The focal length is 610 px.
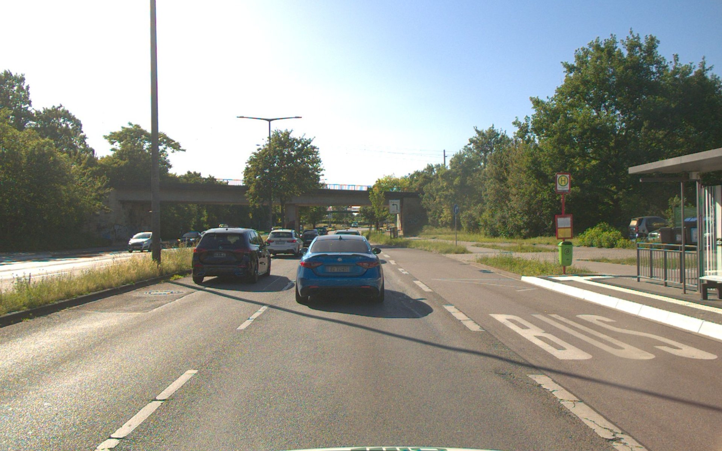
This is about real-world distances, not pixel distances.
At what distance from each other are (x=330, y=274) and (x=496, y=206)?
42.0 m

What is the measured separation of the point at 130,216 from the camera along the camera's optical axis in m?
66.0

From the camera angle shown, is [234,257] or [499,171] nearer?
[234,257]

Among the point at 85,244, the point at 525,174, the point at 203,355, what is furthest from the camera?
the point at 85,244

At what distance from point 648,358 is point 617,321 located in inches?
129

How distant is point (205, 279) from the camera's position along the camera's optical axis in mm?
16198

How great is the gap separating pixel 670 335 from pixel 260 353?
619 cm

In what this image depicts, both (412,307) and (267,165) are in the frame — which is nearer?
(412,307)

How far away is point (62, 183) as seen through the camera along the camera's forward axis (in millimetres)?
48513

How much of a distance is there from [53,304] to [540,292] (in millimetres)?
11233

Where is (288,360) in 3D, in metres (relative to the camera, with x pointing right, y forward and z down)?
(-0.96, 7.41, 1.62)

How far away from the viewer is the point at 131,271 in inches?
645

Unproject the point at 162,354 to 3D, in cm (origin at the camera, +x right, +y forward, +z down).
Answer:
(-256, 760, 158)

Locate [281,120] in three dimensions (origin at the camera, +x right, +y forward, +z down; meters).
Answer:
(-8.60, 60.75, -9.62)

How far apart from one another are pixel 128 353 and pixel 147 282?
9300mm

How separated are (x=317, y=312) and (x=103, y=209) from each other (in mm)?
55436

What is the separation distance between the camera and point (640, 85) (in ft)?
128

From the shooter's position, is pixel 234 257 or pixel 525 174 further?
pixel 525 174

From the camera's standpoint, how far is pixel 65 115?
72.5 metres

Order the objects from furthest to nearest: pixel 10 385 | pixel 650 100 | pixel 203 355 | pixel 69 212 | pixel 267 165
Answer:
pixel 267 165 > pixel 69 212 > pixel 650 100 > pixel 203 355 > pixel 10 385

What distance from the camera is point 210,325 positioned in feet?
33.2

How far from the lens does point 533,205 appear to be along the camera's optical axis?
4489cm

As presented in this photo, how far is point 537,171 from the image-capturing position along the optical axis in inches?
1617
